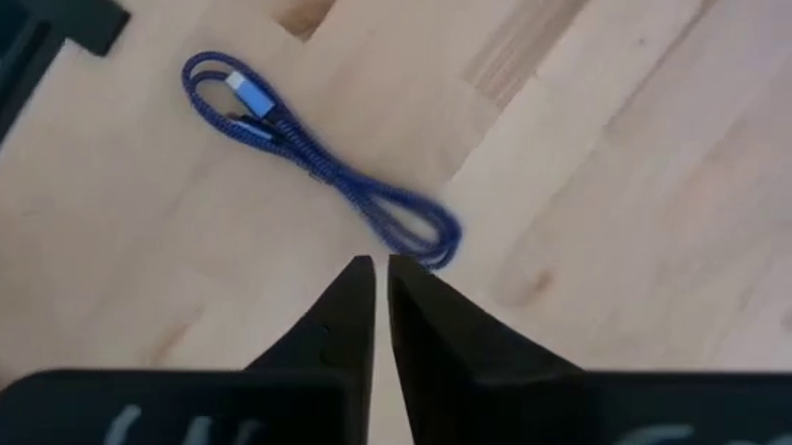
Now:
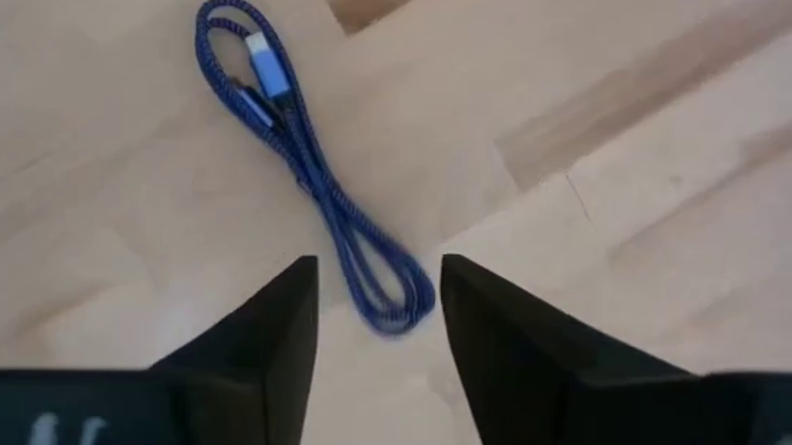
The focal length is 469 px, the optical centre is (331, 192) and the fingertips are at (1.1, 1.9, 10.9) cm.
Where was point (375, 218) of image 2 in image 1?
[385, 178]
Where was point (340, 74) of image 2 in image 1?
[310, 74]
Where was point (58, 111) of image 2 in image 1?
[114, 193]
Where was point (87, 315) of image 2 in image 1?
[197, 332]
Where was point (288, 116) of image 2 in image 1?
[281, 126]
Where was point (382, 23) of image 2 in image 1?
[328, 17]
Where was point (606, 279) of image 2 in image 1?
[608, 155]
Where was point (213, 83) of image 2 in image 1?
[215, 124]
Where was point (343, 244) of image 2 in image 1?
[366, 209]
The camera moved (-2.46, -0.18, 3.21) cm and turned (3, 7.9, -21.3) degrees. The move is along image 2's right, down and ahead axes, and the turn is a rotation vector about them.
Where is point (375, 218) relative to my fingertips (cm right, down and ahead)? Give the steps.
In image 1: (385, 178)
Lens distortion: small
With the camera's turn undone = (385, 178) rotated by (-3, -7.9, 21.3) degrees = (318, 211)
Parallax in x = 318 - 375 = -57 px
Pixels from centre = 318 - 331 = -13 px
Depth = (focal length · move right - pixels from centre · move ahead) / parallax = (469 · (-2.46) - (-13) · 3.21) / (-57) = (-1153.74 - (-41.73)) / (-57) = -1112.01 / (-57) = 19.5 cm
Right of the camera = (x - centre x) · depth / focal length = (375 - 331) · 19.5 / 469 = 1.8 cm
Down from the camera = (y - centre y) · depth / focal length = (218 - 192) · 19.5 / 469 = 1.1 cm
Offset = (right, down, depth) - fingertips = (1.8, 1.1, 19.5) - (1.1, 1.9, 10.9) = (0.7, -0.8, 8.6) cm
Between the fingers? no
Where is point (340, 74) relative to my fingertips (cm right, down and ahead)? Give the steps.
In image 1: (310, 74)
Lens distortion: small
With the camera's turn undone = (310, 74) rotated by (-3, -7.9, 21.3) degrees = (287, 87)
Parallax in x = 287 - 340 = -53 px
Pixels from centre = 287 - 331 = -44 px
Depth = (focal length · move right - pixels from centre · move ahead) / parallax = (469 · (-2.46) - (-44) · 3.21) / (-53) = (-1153.74 - (-141.24)) / (-53) = -1012.5 / (-53) = 19.1 cm
Right of the camera = (x - centre x) · depth / focal length = (340 - 331) · 19.1 / 469 = 0.4 cm
Down from the camera = (y - centre y) · depth / focal length = (74 - 192) · 19.1 / 469 = -4.8 cm
Offset = (right, down, depth) - fingertips = (0.4, -4.8, 19.1) - (1.1, 1.9, 10.9) = (-0.7, -6.7, 8.2) cm
Between the fingers? no
